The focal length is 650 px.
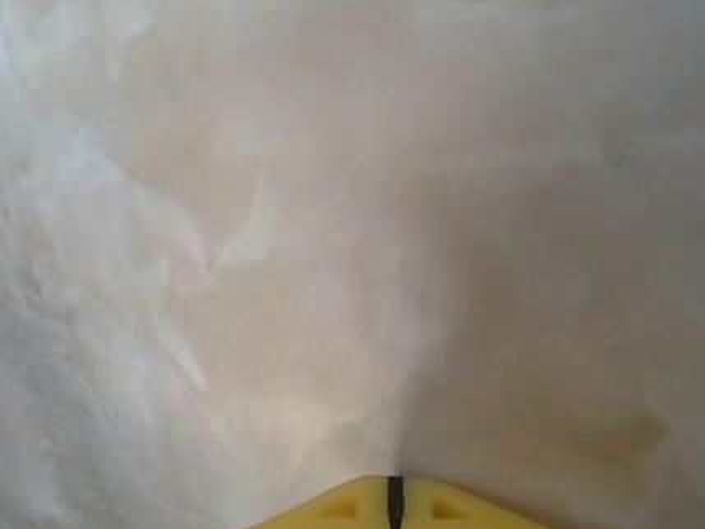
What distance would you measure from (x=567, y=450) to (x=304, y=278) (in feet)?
0.145

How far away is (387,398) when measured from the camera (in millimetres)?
91

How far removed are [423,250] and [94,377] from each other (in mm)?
113

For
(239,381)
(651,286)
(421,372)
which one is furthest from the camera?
(239,381)

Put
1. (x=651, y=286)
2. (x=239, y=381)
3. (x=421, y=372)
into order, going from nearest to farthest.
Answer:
(x=651, y=286), (x=421, y=372), (x=239, y=381)

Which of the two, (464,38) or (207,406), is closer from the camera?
(464,38)

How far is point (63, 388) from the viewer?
0.179 meters

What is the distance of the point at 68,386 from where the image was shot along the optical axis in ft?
0.578

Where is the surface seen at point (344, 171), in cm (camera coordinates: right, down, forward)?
(-0.1, -1.2, 8.5)

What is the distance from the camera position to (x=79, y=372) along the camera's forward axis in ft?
0.550

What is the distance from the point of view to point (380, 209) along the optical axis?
0.269ft

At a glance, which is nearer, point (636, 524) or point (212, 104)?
point (636, 524)

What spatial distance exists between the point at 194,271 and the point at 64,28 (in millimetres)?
54

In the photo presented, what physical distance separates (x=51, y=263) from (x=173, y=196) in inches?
2.47

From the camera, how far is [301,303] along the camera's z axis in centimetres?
9.8

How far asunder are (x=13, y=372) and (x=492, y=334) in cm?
17.9

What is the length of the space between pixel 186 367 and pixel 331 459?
1.55 inches

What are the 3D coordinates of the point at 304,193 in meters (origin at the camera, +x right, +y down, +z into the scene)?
(-0.007, -0.010, 0.091)

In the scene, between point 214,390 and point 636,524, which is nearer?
point 636,524

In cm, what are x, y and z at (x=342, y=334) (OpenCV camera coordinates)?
(-0.1, 1.0, 9.4)

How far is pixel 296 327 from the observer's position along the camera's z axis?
0.101 m

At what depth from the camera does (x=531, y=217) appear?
6.8 centimetres

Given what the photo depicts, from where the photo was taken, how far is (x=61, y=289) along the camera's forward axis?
0.161 m
